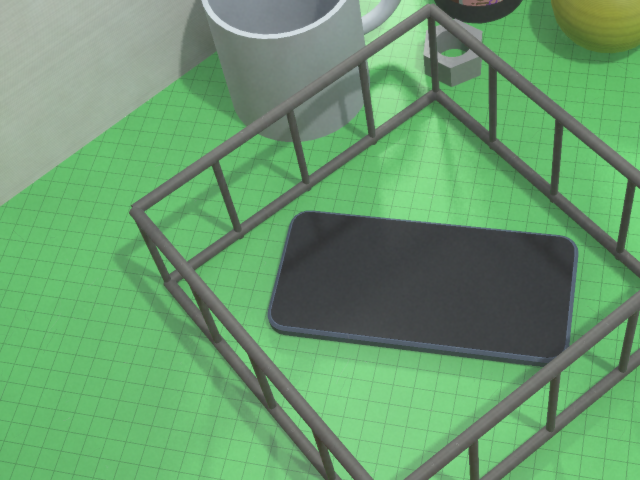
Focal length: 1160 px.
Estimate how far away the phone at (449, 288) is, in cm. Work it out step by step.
True size ≈ 15.1 cm
Endpoints: (278, 268), (573, 303)
Size in pixels = √((573 - 278)² + (303 - 268)²) = 297 px
Depth = focal length · true size / size in pixels = 1160 · 15.1 / 297 = 59.0 cm
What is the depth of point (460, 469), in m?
0.54
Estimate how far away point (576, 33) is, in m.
0.64
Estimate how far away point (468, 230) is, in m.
0.60
